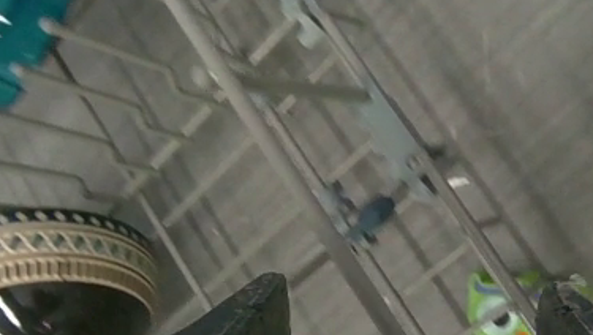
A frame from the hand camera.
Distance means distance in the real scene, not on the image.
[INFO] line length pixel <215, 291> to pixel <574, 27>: 23.0 centimetres
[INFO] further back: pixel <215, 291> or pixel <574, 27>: pixel <215, 291>
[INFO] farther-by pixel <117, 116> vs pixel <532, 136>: 13.8 centimetres
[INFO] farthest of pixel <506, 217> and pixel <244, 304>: pixel <506, 217>
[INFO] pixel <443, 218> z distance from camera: 30.5 centimetres
